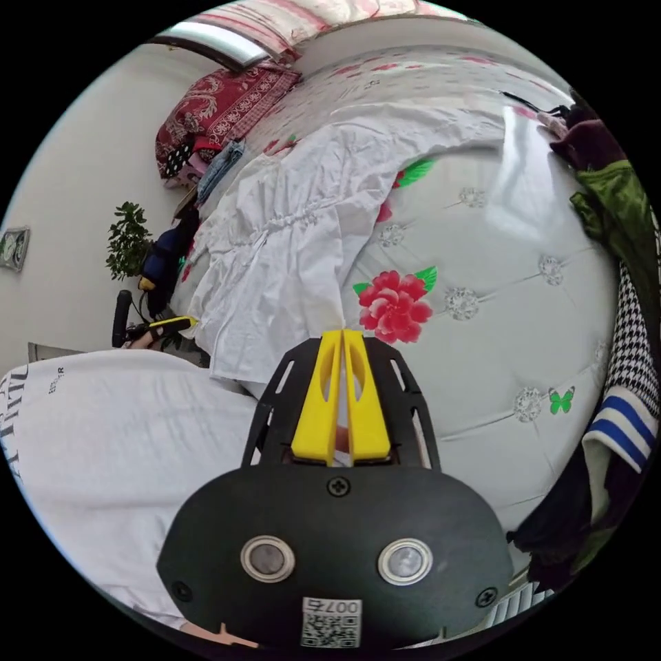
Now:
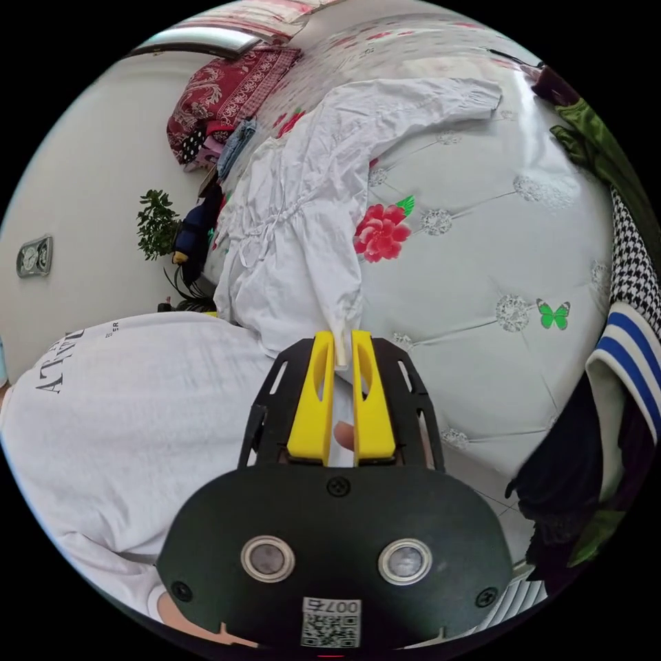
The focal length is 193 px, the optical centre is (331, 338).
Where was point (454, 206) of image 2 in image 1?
[481, 287]
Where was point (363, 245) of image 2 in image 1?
[373, 320]
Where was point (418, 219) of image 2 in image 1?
[442, 298]
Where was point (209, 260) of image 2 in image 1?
[177, 293]
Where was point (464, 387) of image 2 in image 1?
[478, 475]
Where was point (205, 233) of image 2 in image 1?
[176, 260]
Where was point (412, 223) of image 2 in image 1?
[434, 302]
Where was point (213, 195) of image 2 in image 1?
[189, 219]
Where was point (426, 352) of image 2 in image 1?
[444, 447]
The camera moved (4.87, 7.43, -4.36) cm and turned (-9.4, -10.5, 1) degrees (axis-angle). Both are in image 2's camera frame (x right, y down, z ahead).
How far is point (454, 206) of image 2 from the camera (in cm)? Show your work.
Match in image 1: (481, 287)
Lens distortion: too large to triangulate
Estimated depth ≈ 17.6 cm
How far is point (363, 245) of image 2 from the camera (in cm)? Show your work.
Match in image 1: (373, 320)
Lens distortion: too large to triangulate
Estimated depth ≈ 26.6 cm
